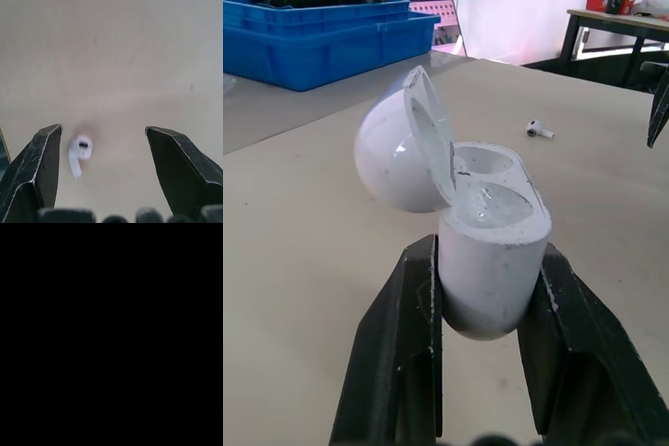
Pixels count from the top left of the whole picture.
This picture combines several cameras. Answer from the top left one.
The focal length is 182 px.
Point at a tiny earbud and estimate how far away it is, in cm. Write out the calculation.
Location: (80, 149)
Opposite edges: (70, 168), (86, 136)
Span in pixels = √((86 - 70)² + (168 - 136)²) = 36 px
Real span ≈ 2.4 cm
Distance = focal length · real span / span in pixels = 182 · 2.4 / 36 = 12.1 cm
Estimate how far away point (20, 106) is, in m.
0.118
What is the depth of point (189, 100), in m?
0.119
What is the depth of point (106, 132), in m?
0.121
